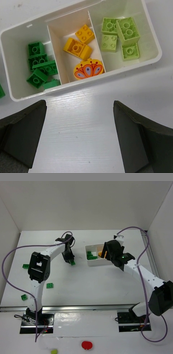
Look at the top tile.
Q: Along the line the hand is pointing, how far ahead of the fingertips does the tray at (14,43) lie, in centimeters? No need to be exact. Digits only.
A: 18
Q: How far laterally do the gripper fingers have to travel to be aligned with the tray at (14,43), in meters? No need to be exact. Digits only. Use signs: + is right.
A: -0.14
